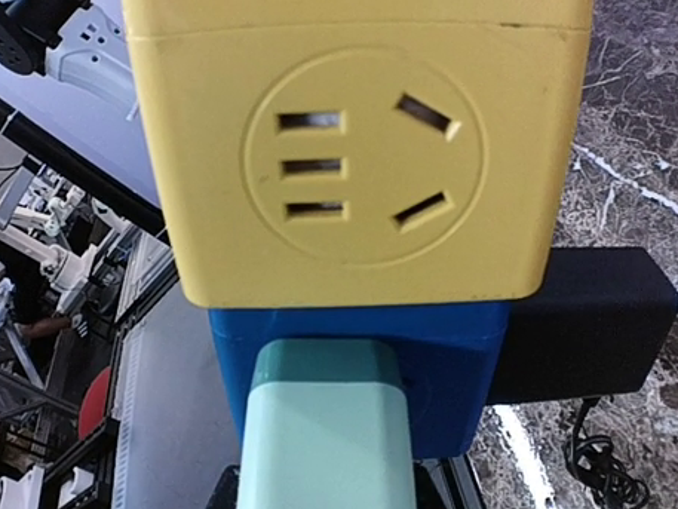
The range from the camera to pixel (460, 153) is 0.064 m.
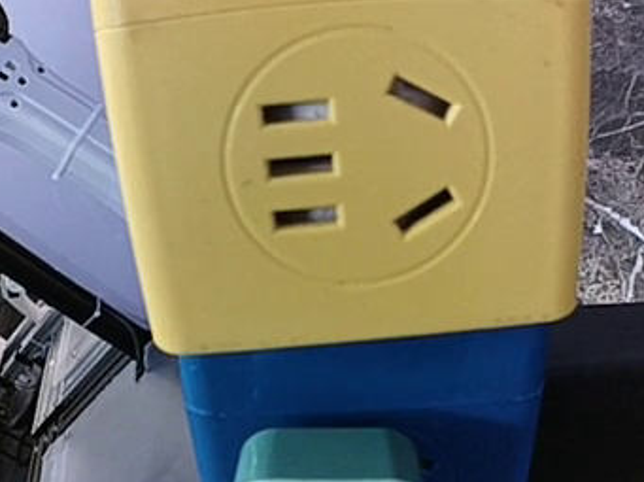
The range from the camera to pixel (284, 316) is 0.082 m.
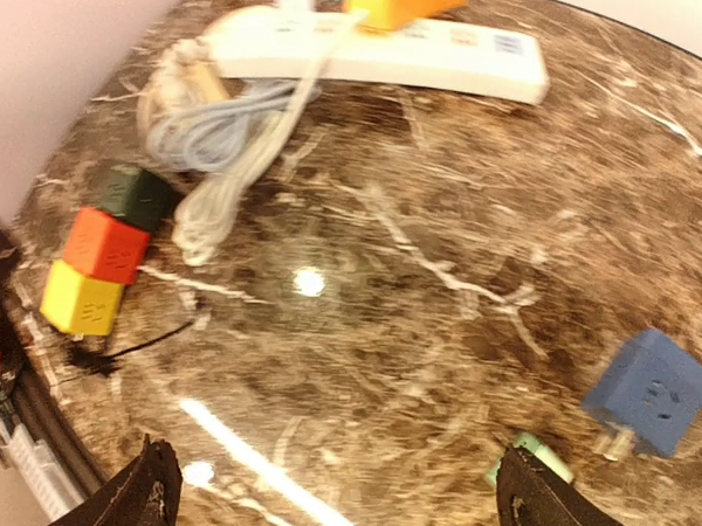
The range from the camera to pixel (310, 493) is 0.265 m.
